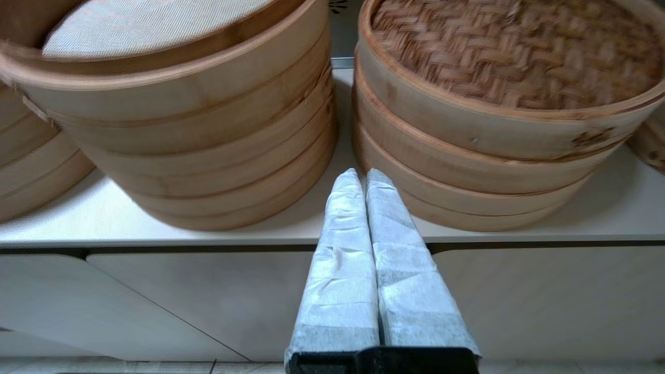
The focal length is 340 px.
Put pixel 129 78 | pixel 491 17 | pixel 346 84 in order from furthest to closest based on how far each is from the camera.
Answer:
pixel 346 84
pixel 491 17
pixel 129 78

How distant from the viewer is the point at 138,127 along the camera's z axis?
234 millimetres

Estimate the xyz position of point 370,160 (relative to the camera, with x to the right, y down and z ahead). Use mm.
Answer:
(39, -29, 355)

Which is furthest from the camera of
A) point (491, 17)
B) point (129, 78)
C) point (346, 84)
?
point (346, 84)

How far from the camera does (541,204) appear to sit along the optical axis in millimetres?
311

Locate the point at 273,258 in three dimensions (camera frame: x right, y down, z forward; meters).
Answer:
(-0.071, 0.082, 0.389)

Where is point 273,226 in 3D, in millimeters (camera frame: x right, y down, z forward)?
(-65, 42, 361)

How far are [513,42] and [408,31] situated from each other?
0.288 feet

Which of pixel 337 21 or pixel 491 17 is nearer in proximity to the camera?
pixel 491 17

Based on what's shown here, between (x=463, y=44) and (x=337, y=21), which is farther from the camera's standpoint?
(x=337, y=21)

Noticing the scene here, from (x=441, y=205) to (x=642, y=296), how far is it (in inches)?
14.64

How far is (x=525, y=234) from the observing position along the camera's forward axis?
34.2 centimetres

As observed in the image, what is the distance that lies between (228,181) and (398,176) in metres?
0.16

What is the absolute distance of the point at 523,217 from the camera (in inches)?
12.88

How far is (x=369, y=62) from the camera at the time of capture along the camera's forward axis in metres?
0.29

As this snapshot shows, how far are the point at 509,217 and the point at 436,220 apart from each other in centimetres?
7.0

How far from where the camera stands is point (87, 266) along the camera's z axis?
1.343 feet

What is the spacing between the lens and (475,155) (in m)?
0.27

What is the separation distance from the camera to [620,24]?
0.29 m

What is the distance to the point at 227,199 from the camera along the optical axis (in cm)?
31.4

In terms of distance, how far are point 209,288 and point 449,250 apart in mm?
325

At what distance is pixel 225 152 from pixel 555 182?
27.9 centimetres
